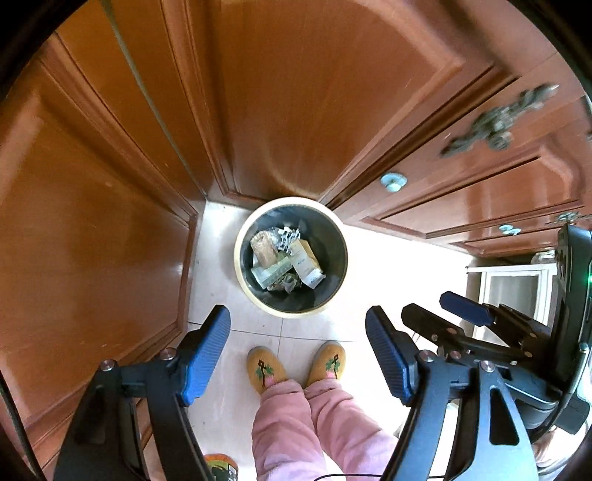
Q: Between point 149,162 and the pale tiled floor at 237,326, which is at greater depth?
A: the pale tiled floor at 237,326
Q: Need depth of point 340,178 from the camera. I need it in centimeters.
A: around 34.8 cm
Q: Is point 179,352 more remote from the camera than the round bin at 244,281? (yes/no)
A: no
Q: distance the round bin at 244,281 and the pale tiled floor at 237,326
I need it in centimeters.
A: around 25.6 cm
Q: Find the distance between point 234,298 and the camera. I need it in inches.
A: around 25.0 in
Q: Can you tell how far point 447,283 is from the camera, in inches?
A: around 31.7 in
